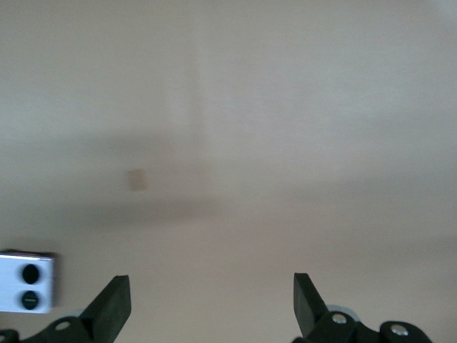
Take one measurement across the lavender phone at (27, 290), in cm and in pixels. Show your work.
Actual size ≈ 8.8 cm
Edges: (27, 252), (27, 312)
Apparent size = 312 − 252 = 60 px
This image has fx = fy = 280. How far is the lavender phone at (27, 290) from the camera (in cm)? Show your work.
Distance from the camera = focal length × actual size / apparent size = 280 × 8.8 / 60 = 41.1 cm
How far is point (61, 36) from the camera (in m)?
0.346
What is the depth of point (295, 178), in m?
0.404
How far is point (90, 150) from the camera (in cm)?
37.5
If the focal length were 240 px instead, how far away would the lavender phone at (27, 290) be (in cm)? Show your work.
Distance from the camera = focal length × actual size / apparent size = 240 × 8.8 / 60 = 35.2 cm
